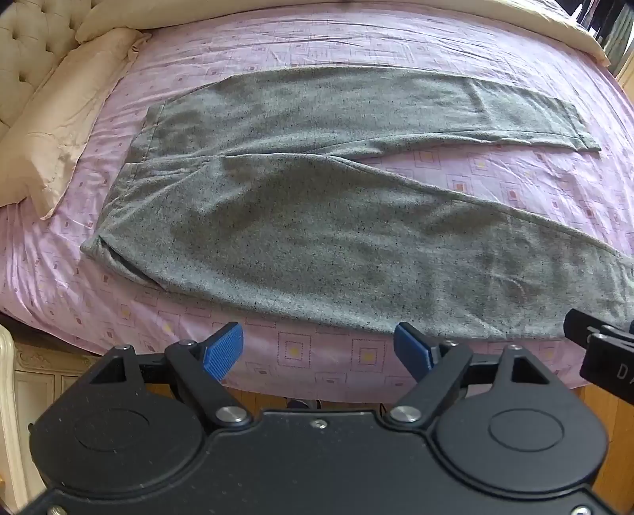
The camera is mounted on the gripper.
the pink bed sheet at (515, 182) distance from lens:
34.0 centimetres
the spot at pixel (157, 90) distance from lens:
48.5 centimetres
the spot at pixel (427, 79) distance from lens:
41.1 centimetres
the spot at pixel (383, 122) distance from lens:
38.4 centimetres
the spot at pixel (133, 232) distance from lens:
34.5 centimetres
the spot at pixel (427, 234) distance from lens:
33.6 centimetres
